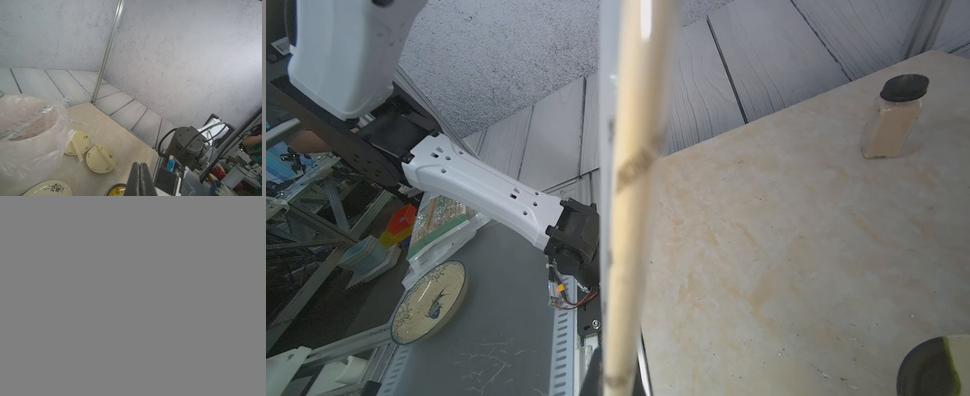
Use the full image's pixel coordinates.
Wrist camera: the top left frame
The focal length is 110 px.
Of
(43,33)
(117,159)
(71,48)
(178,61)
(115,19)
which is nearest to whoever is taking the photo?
(43,33)

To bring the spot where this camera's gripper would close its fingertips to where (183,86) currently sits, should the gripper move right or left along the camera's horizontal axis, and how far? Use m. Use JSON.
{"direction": "right", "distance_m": 0.328}

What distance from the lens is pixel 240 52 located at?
54.0 cm

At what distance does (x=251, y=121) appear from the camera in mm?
550

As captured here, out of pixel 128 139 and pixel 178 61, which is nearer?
pixel 178 61

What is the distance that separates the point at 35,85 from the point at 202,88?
2.946 feet

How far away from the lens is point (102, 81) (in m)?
0.93

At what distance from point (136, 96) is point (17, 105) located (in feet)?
2.06

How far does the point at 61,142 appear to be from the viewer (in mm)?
342

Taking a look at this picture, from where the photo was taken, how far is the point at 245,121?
578 millimetres

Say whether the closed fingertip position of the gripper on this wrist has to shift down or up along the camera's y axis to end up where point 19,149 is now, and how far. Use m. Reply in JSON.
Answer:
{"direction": "down", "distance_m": 0.051}

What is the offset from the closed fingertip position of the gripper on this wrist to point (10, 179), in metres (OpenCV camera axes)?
(-0.256, 0.103, 0.139)

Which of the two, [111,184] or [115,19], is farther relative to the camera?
[115,19]

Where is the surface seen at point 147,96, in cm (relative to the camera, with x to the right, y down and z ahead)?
(12.3, -1.0, 80.2)

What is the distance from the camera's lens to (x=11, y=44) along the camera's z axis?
0.44 metres

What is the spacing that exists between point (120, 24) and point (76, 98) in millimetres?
574

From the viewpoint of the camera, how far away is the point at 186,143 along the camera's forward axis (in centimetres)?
20.0

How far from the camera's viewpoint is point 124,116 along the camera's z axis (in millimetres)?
889

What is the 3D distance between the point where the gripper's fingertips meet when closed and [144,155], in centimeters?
67.2

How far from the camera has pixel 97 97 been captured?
968 mm

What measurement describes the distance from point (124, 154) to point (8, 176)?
49.0 cm

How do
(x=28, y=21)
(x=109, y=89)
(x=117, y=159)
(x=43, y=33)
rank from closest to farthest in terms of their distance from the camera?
(x=28, y=21), (x=43, y=33), (x=117, y=159), (x=109, y=89)

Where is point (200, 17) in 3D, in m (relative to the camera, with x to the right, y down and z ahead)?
(0.371, -0.402, 0.588)

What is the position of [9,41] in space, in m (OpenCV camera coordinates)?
(-0.434, -0.190, 0.430)

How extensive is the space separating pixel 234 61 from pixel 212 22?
21.9 cm

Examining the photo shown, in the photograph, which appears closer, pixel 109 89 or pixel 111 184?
pixel 111 184

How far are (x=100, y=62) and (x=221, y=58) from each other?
2.539 feet
